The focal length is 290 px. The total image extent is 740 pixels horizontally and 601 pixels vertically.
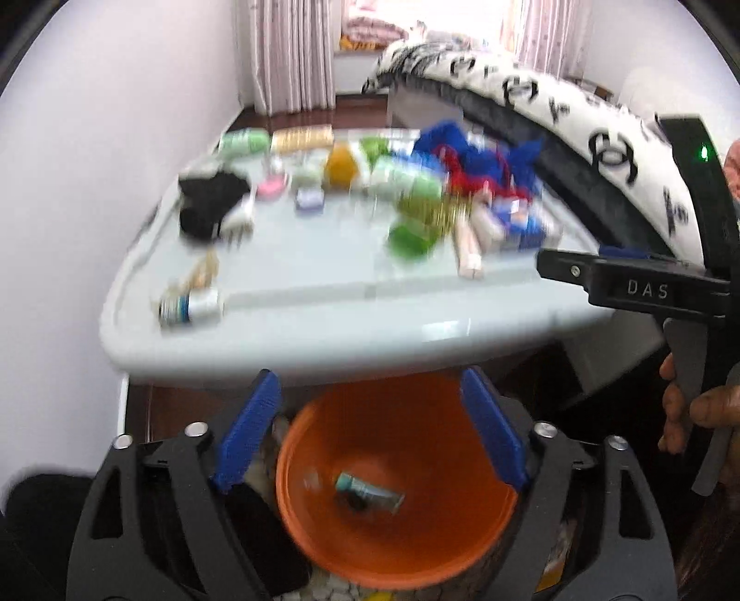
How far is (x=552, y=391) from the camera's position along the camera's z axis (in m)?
0.540

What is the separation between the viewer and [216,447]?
6.8 cm

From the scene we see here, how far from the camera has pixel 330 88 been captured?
1.596 metres

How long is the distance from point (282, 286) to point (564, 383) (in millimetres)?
614

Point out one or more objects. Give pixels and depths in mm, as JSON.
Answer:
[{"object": "orange basin", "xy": [398, 532], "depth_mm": 342}, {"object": "patterned cover", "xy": [578, 120], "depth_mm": 324}, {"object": "teal tube", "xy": [370, 491], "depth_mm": 414}, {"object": "pale table", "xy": [324, 333], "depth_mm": 230}, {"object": "small white-and-blue bottle", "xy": [192, 305], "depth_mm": 217}, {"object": "green bottle", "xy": [410, 238], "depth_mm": 284}]

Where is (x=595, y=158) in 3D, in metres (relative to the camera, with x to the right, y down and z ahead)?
(0.356, -0.226, 0.307)

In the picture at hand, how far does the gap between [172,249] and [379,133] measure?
1.379ft

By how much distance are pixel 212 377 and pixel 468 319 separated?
0.229 meters

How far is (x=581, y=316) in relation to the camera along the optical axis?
25.2cm

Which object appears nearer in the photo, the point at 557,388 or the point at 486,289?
the point at 486,289

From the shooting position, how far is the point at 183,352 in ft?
0.674

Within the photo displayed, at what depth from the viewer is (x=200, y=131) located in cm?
92.4

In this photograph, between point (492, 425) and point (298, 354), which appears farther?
point (298, 354)

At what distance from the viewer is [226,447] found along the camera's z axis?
0.220ft

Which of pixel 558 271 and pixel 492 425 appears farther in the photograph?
pixel 558 271

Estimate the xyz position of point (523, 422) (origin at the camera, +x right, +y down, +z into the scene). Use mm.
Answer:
(49, 39, 77)

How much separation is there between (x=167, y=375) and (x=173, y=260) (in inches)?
5.77

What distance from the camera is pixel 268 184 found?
0.360 metres
